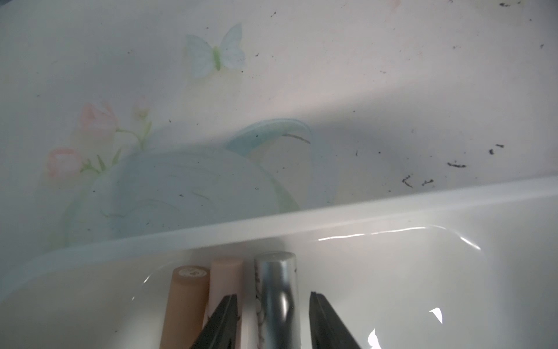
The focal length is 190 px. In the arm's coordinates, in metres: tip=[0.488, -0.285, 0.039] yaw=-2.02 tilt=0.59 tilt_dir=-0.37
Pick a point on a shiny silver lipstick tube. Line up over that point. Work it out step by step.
Shiny silver lipstick tube: at (275, 290)
Spot straight below the gripper: (272, 297)
Offset right in the picture: about 0.002 m
Offset up in the picture: about 0.004 m
Picture right, in the arm's axes = (cos(yaw), sin(yaw)) = (cos(-2.02), sin(-2.02)) = (-0.434, -0.901)
Picture up, in the arm's axes = (-sin(yaw), cos(yaw)) = (0.901, -0.434)
Move = offset right * picture right + offset up * picture up = 0.002 * (-0.434, -0.901) + 0.004 * (0.901, -0.434) = (0.003, -0.004) m
New position = tip + move = (0.488, -0.285) + (0.003, -0.004) = (0.491, -0.289) m
Length of the move = sqrt(0.003^2 + (-0.004)^2) = 0.005 m
Lined up before moving (within 0.02 m)? 0.005 < 0.02, so yes
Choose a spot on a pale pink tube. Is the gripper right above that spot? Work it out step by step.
Pale pink tube: at (224, 278)
Spot straight below the gripper: (272, 297)
Offset right in the picture: about -0.026 m
Offset up in the picture: about 0.005 m
Picture right, in the arm's axes = (cos(yaw), sin(yaw)) = (cos(-2.02), sin(-2.02)) = (-0.434, -0.901)
Picture up, in the arm's axes = (-sin(yaw), cos(yaw)) = (0.901, -0.434)
Move = offset right * picture right + offset up * picture up = -0.026 * (-0.434, -0.901) + 0.005 * (0.901, -0.434) = (0.016, 0.021) m
New position = tip + move = (0.488, -0.285) + (0.016, 0.021) = (0.504, -0.264) m
Length of the move = sqrt(0.016^2 + 0.021^2) = 0.026 m
Lined up (within 0.02 m)? 0.026 >= 0.02, so no
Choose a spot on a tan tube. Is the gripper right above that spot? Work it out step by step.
Tan tube: at (183, 302)
Spot straight below the gripper: (272, 297)
Offset right in the picture: about -0.047 m
Offset up in the picture: about -0.006 m
Picture right, in the arm's axes = (cos(yaw), sin(yaw)) = (cos(-2.02), sin(-2.02)) = (-0.434, -0.901)
Picture up, in the arm's axes = (-sin(yaw), cos(yaw)) = (0.901, -0.434)
Move = offset right * picture right + offset up * picture up = -0.047 * (-0.434, -0.901) + (-0.006) * (0.901, -0.434) = (0.015, 0.045) m
New position = tip + move = (0.488, -0.285) + (0.015, 0.045) = (0.503, -0.240) m
Length of the move = sqrt(0.015^2 + 0.045^2) = 0.047 m
Lined up (within 0.02 m)? 0.047 >= 0.02, so no
